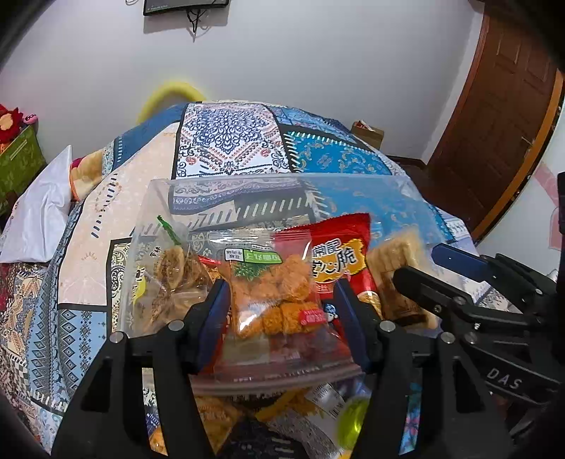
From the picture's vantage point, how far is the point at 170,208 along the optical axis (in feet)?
0.764

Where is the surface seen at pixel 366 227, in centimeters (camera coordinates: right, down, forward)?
(6.8, -0.1, 16.6)

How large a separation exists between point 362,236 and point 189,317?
0.134 meters

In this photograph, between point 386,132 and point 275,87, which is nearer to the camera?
point 275,87

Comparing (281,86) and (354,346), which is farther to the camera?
(281,86)

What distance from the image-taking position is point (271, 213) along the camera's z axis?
24.0 centimetres

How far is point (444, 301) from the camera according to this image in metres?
0.083

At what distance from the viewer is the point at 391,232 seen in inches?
9.65

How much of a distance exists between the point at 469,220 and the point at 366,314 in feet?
6.527

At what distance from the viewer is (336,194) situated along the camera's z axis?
0.261 m

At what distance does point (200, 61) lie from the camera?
77.5cm

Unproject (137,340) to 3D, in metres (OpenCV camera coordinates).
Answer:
(-0.057, 0.044, 0.062)

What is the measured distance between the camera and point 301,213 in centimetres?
24.3

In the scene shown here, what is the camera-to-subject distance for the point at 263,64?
2.896ft

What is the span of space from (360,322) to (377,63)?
1.503m

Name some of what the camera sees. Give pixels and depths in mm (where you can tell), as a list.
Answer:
- red packet (335,254): 166 mm
- wooden door (494,124)
- clear plastic box (230,182)
- blue patterned quilt (230,141): 305 mm
- orange fried-snack pack (275,293): 139 mm
- white pillow (39,219)

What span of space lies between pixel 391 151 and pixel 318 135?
1.603 m

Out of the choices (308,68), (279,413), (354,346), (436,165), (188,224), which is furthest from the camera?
(436,165)
